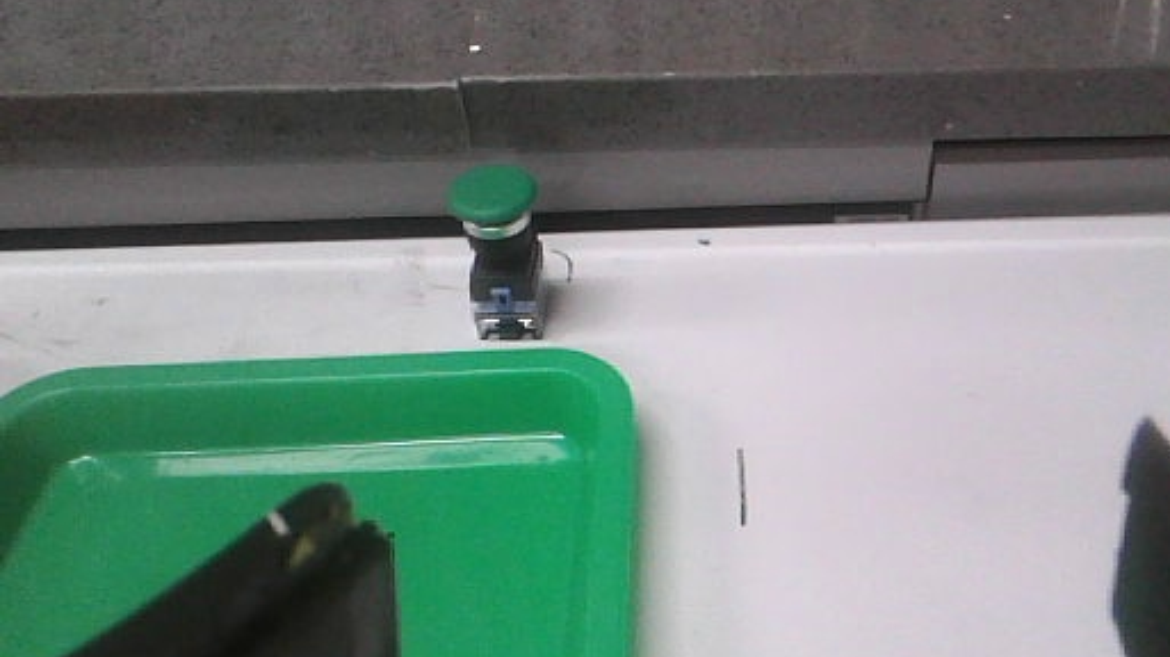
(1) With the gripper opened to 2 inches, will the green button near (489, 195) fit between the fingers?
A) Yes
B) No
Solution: A
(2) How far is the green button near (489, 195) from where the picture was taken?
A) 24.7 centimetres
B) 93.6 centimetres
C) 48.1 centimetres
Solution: C
